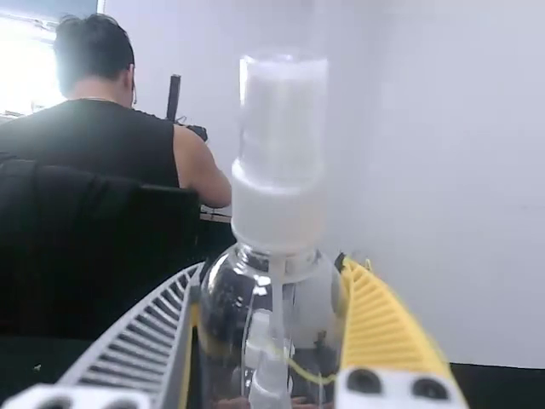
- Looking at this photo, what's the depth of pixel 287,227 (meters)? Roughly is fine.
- Roughly 0.10 meters.
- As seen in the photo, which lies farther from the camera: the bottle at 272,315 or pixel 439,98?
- Pixel 439,98, I'd say.
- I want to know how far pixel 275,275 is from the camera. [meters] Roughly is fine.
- 0.10 meters or so.
